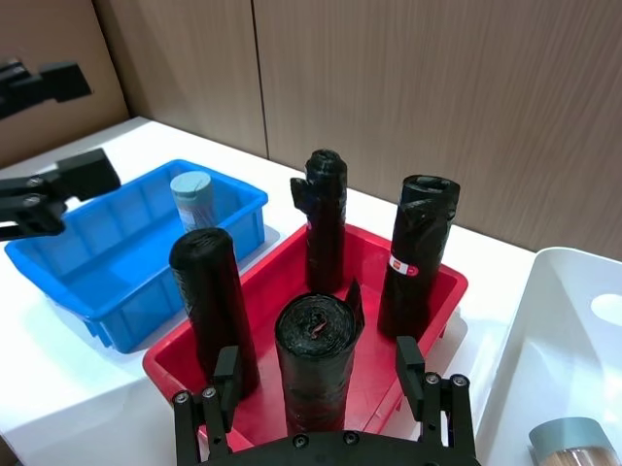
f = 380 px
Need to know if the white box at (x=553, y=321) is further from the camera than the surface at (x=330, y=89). no
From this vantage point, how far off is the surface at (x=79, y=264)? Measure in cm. The camera is 47.0 cm from the surface at (x=79, y=264).
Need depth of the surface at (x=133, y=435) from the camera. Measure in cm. That's 32.0 cm.
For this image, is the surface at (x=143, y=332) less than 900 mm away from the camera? yes
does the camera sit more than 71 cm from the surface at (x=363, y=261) no
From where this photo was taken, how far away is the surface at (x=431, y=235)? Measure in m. Roughly 0.309 m from the viewpoint.
